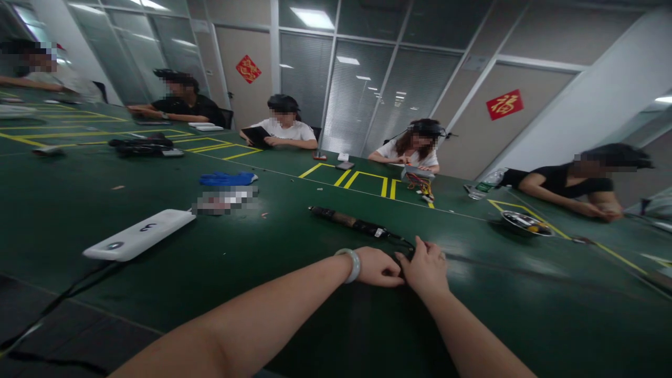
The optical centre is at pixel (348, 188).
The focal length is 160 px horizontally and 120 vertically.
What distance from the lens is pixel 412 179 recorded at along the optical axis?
820mm

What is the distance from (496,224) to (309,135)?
4.314 feet

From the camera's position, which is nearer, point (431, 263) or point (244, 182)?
point (431, 263)

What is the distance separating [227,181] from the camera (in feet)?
1.885

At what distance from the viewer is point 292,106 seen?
1.175 m

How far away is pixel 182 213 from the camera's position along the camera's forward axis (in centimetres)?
39.5

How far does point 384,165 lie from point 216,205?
39.35 inches

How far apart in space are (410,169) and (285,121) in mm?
1014

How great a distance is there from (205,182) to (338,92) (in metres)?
3.051

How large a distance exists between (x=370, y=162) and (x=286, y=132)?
2.508 ft

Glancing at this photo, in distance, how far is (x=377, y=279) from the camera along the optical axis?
0.303 metres

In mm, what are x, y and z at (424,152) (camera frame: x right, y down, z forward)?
(575, -356, 1224)

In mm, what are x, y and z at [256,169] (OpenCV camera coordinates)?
(-420, -112, 749)

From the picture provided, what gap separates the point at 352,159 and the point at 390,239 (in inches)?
32.44

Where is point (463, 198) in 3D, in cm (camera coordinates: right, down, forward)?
(64.5, 8.2, 90.7)

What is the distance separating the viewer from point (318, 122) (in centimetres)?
584.6

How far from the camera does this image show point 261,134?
3.520ft

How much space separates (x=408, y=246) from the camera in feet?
1.443

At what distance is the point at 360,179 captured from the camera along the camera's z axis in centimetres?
82.7
